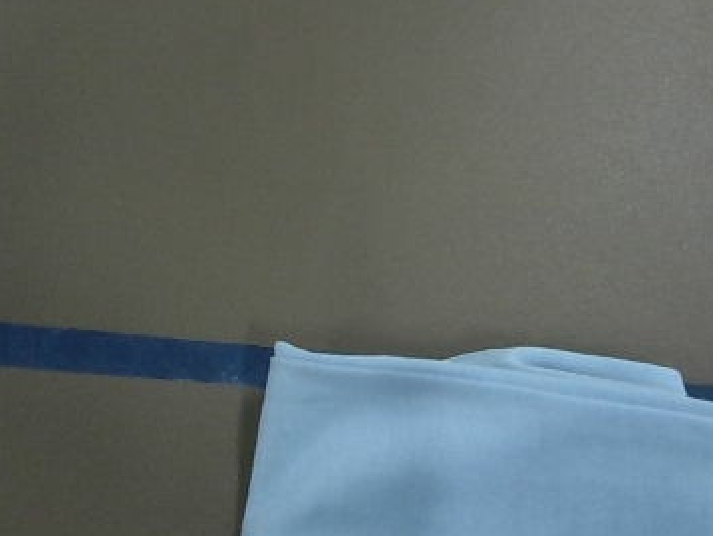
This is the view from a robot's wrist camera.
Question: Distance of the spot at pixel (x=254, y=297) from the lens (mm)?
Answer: It's 229 mm away.

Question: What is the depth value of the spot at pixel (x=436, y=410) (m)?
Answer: It's 0.21 m away.

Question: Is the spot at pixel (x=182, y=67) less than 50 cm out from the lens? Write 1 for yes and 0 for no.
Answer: 1

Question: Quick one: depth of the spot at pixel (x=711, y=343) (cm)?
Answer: Around 23 cm.

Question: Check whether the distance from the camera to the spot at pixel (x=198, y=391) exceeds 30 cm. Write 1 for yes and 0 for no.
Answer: 0

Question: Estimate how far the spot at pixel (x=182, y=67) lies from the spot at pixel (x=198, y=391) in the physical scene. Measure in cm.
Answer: About 9 cm apart.

